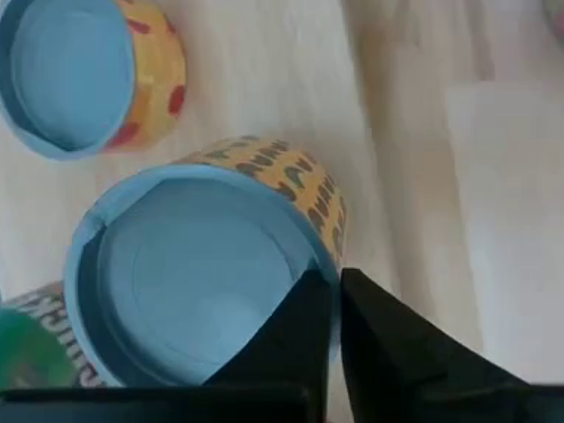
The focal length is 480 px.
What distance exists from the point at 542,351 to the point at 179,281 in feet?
0.55

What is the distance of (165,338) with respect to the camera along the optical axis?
0.12m

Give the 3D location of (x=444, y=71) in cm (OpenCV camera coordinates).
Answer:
(6.7, -5.8, 19.4)

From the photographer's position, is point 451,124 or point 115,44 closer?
point 115,44

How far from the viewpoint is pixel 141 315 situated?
0.396 feet

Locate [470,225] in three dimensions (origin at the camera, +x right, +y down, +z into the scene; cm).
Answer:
(8.1, 0.6, 20.2)

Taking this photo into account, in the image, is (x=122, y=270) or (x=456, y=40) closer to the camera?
(x=122, y=270)

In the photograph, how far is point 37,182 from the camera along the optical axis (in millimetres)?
221

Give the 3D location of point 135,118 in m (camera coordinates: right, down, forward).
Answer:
(-0.050, -0.032, 0.164)

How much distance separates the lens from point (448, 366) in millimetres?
62

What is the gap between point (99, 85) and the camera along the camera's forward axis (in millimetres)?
164

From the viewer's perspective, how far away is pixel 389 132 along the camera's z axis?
8.13 inches

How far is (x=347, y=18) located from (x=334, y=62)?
0.02 m

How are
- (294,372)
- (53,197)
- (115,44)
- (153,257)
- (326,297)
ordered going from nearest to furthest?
(294,372), (326,297), (153,257), (115,44), (53,197)

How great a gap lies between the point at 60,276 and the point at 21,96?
8.9cm

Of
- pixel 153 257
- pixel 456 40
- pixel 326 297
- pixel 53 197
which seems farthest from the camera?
pixel 53 197

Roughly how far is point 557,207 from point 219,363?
0.492 ft

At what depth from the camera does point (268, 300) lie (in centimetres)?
11.4

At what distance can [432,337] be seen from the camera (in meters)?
0.07

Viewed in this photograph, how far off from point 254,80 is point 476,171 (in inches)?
3.90

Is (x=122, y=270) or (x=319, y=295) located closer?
(x=319, y=295)

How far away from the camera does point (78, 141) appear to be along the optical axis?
6.73 inches

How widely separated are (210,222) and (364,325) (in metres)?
0.05
